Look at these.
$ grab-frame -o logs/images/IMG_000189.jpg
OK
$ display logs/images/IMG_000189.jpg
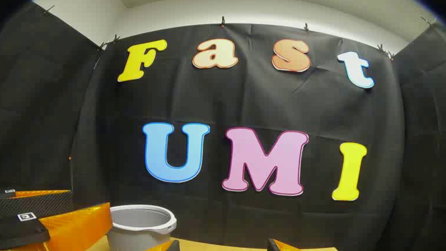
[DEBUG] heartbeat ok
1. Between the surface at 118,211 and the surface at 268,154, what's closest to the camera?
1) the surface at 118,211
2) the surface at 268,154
1) the surface at 118,211
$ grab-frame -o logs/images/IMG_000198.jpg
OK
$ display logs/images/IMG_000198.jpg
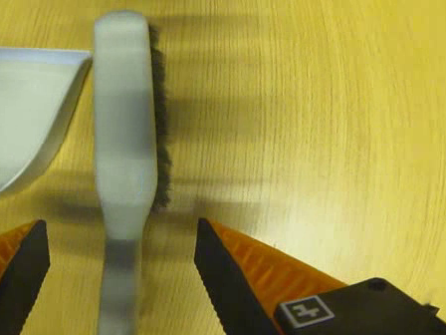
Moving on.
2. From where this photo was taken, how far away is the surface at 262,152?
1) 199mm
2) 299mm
1) 199mm
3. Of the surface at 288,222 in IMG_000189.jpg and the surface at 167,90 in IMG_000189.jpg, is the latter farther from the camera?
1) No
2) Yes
2) Yes
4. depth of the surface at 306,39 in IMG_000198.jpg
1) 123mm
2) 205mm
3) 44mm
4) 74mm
2) 205mm
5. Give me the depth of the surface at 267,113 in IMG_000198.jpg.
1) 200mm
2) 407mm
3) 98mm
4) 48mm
1) 200mm
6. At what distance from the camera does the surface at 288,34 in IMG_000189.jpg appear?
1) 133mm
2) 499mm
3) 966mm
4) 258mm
3) 966mm
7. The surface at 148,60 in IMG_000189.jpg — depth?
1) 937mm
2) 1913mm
1) 937mm
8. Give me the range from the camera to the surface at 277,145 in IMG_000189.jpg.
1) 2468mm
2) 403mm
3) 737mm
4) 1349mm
3) 737mm
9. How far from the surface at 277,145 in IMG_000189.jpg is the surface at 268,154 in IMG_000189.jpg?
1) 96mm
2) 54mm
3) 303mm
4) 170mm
2) 54mm
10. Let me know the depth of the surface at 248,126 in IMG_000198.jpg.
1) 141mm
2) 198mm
2) 198mm
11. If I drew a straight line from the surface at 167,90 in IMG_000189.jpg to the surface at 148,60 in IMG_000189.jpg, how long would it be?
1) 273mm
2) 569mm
1) 273mm
